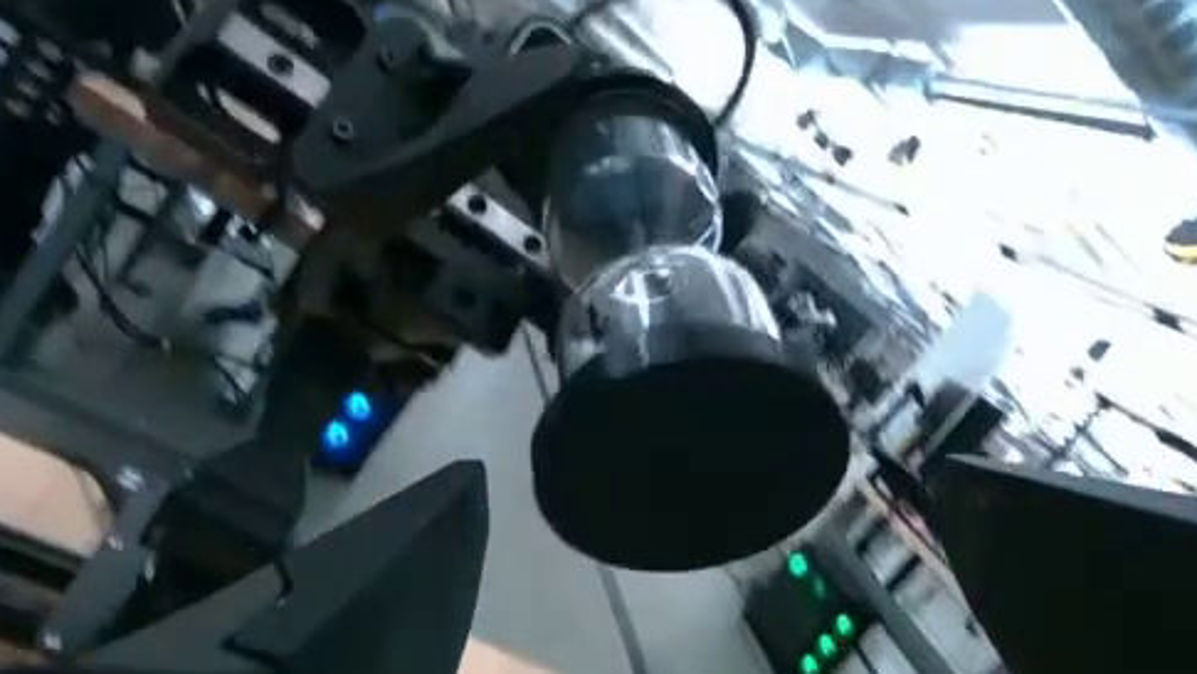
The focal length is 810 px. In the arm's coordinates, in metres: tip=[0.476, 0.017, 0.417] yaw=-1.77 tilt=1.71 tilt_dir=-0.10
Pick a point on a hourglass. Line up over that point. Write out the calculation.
Hourglass: at (655, 312)
Going straight down, the gripper lands at: (723, 497)
Error right in the picture ≈ -0.021 m
Error up in the picture ≈ 0.010 m
Picture right, in the arm's axes = (cos(yaw), sin(yaw)) = (cos(-1.77), sin(-1.77)) = (-0.198, -0.980)
Picture up, in the arm's axes = (-sin(yaw), cos(yaw)) = (0.980, -0.198)
Move = error right × picture right + error up × picture up = -0.021 × (-0.198, -0.980) + 0.010 × (0.980, -0.198) = (0.014, 0.019) m
Goal = tip + move = (0.476, 0.017) + (0.014, 0.019) = (0.490, 0.036) m
Distance to move = √(0.014² + 0.019²) = 0.024 m
Lined up before the move (within 0.02 m)? 0.024 ≥ 0.02, so no
